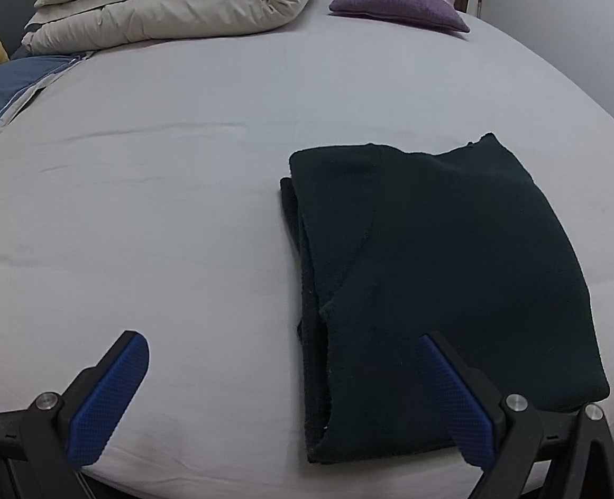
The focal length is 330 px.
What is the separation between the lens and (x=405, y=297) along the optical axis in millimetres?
197

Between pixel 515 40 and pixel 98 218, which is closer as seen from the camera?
pixel 98 218

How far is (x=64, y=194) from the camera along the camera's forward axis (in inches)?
11.16

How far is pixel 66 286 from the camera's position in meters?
0.21

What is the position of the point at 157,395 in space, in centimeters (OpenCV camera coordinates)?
(-9.2, 9.4, 17.5)

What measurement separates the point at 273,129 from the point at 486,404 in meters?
0.35

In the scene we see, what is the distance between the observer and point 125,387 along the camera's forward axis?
0.08m

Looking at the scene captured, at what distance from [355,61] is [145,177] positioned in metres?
0.43

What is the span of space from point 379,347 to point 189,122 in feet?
1.12

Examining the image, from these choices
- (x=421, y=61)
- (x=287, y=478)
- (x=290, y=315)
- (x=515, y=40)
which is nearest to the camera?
(x=287, y=478)

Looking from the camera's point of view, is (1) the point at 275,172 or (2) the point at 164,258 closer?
(2) the point at 164,258

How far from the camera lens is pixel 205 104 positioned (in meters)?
0.40

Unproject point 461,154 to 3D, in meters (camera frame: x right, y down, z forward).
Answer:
(0.170, -0.101, 0.314)

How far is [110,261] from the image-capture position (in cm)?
23.4

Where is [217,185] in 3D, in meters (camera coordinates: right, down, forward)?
(-0.084, -0.060, 0.294)

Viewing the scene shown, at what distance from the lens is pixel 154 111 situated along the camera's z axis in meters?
0.39

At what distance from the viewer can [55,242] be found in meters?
0.24

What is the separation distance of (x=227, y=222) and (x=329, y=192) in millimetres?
88

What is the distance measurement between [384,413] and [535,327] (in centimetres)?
11.4

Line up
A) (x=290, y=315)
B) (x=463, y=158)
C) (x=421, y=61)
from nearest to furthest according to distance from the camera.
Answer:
(x=290, y=315) → (x=463, y=158) → (x=421, y=61)

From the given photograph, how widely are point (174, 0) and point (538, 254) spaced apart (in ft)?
2.79

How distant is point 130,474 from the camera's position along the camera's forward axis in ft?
0.46
